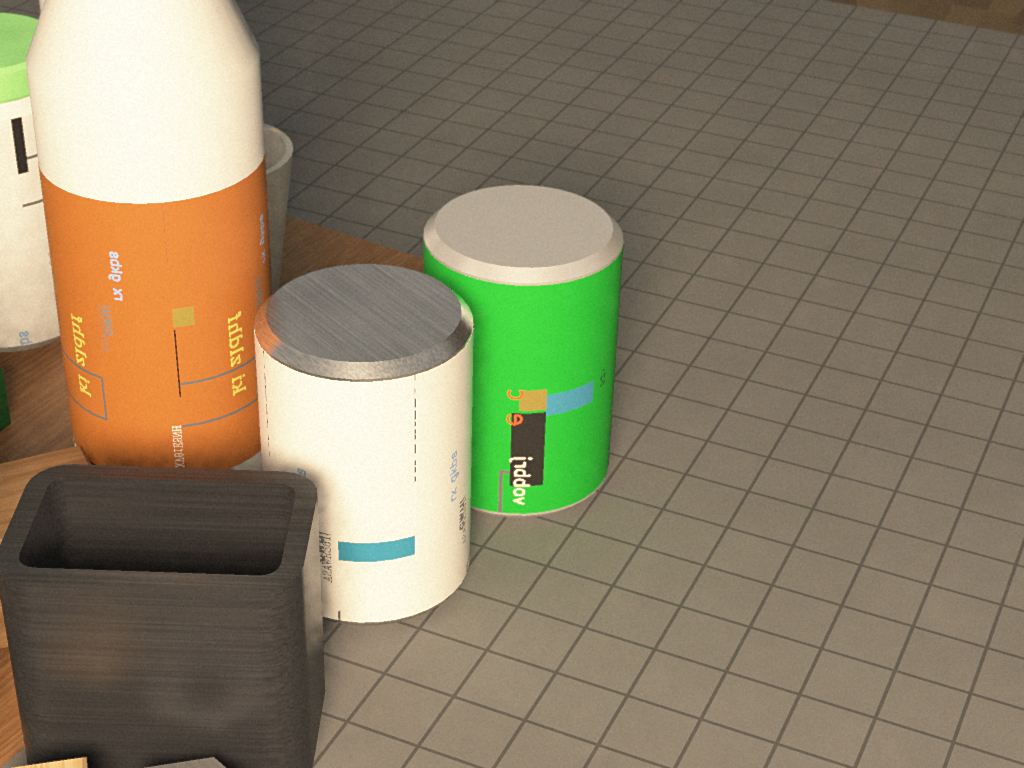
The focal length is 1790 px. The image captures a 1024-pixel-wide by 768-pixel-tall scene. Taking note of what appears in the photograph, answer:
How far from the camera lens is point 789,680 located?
2.029 feet

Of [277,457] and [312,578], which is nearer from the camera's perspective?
[312,578]

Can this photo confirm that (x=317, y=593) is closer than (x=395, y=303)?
Yes

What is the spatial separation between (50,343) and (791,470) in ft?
1.08

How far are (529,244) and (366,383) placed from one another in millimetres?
102

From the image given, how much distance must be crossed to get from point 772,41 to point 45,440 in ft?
1.89

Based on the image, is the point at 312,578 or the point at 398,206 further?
the point at 398,206

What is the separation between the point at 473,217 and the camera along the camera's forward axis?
666 millimetres

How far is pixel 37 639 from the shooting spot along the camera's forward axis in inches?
21.09

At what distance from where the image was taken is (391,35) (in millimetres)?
1111

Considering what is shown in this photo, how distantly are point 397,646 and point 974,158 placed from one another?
1.661ft

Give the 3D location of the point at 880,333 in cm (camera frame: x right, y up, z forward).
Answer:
(16.8, 2.3, 81.9)

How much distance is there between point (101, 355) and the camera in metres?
0.62

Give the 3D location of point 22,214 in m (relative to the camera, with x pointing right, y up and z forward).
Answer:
(-0.204, 0.071, 0.749)

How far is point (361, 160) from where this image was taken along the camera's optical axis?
0.96m

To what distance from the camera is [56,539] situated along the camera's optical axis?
0.58 meters

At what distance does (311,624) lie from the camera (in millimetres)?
559
